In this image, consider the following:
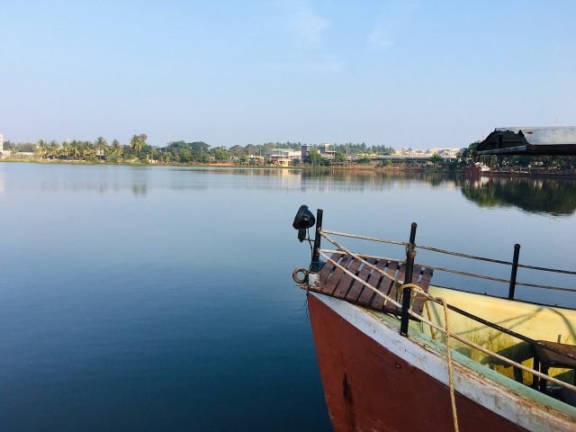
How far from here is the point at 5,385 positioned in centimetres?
801

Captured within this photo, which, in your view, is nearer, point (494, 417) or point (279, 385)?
point (494, 417)

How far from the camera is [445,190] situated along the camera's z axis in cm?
6303

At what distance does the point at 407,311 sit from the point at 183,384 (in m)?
5.45

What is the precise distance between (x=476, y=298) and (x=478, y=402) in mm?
2744

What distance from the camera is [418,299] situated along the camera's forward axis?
5.36 metres

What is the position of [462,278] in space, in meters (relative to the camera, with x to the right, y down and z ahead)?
(6.63, 2.38, 16.22)

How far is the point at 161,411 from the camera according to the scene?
7.45 m

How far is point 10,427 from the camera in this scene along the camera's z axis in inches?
271

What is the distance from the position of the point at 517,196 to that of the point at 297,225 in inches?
2135

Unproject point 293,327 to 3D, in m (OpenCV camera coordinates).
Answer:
(0.15, 2.90, 11.12)

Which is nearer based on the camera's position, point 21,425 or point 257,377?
point 21,425

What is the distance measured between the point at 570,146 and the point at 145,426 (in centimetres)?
730

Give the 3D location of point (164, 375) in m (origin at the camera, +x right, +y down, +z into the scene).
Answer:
(-2.49, 3.22, 8.58)

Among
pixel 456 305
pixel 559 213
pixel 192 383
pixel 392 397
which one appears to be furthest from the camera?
pixel 559 213

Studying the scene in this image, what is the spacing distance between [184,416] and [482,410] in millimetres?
5182

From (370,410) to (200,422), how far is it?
3.27 meters

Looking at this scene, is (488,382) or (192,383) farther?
(192,383)

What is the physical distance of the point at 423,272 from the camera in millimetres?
6512

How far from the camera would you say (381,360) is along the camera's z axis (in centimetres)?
498

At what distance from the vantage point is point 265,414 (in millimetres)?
7500

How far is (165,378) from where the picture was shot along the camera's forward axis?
8477 mm

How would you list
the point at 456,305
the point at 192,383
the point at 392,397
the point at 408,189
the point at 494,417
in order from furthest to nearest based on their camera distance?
1. the point at 408,189
2. the point at 192,383
3. the point at 456,305
4. the point at 392,397
5. the point at 494,417
